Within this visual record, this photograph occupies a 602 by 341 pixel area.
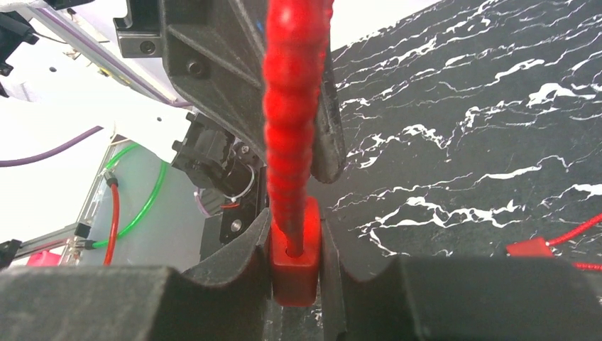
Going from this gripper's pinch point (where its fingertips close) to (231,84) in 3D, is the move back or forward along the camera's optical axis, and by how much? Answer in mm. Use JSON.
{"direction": "back", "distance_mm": 29}

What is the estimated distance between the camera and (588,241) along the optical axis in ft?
0.89

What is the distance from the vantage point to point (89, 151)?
95.5 cm

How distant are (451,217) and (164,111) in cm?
37.3

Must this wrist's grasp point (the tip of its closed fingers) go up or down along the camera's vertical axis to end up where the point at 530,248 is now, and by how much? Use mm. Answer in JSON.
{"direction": "down", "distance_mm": 47}

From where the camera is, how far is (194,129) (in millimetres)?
411

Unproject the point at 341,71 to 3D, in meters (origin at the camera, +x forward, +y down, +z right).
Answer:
(0.553, -0.184, 0.071)

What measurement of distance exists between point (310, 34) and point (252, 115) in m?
0.07

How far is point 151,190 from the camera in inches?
26.12

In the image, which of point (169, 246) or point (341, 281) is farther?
point (169, 246)

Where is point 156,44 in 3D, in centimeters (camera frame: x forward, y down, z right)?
(12.7, -5.4, -6.0)

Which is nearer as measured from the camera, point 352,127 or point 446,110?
point 446,110

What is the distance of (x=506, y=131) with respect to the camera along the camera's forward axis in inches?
13.90

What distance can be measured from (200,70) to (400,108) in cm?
37.1

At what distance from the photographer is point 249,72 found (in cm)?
10.3

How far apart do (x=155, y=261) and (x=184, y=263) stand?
78mm

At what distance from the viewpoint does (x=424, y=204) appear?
359 mm

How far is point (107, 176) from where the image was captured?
76.6 centimetres

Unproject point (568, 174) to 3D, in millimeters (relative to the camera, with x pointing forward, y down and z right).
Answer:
(302, 1, 265)

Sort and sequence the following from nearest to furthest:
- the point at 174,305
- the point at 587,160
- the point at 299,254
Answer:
the point at 174,305 → the point at 299,254 → the point at 587,160

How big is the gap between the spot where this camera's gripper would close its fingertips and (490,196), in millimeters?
271

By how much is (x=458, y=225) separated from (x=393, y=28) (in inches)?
14.82

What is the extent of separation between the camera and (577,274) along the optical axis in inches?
1.29

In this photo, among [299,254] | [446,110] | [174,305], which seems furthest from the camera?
[446,110]

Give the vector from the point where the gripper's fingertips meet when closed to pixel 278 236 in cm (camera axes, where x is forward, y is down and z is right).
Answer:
(-3.8, 0.4, -0.6)

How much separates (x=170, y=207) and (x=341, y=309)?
60.0 cm

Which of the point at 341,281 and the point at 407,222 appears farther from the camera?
the point at 407,222
